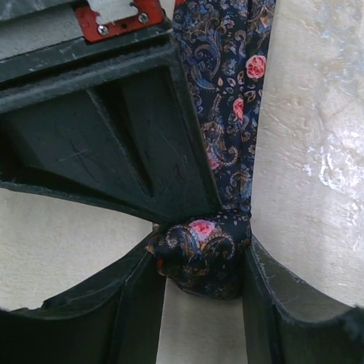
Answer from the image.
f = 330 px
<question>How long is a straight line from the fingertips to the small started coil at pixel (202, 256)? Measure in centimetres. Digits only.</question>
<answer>2.5</answer>
